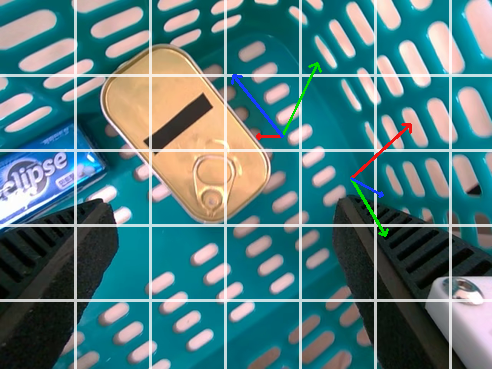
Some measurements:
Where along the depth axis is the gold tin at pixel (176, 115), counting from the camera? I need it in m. Roughly 0.166 m.
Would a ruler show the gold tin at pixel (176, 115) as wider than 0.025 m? Yes.
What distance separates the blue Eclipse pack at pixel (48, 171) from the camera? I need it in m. Roughly 0.178 m.
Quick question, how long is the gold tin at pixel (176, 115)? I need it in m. Roughly 0.101 m.
